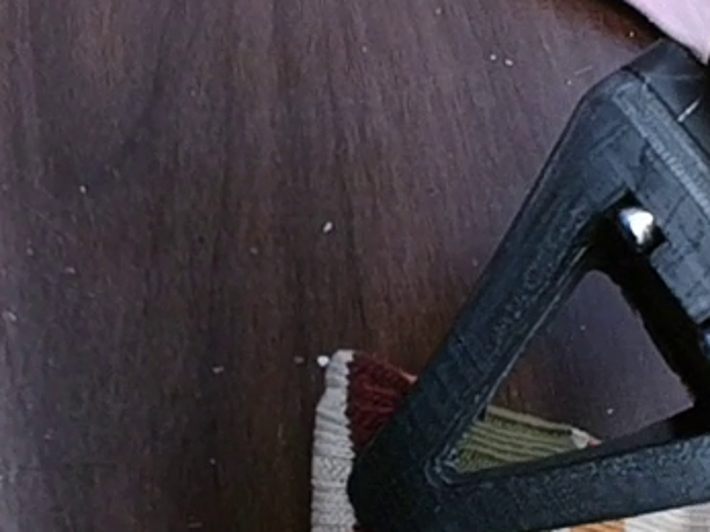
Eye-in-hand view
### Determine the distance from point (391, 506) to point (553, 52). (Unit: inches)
6.2 inches.

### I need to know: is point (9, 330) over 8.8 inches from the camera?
No.

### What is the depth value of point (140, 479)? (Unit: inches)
4.3 inches.

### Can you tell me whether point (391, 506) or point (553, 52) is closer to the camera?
Point (391, 506).

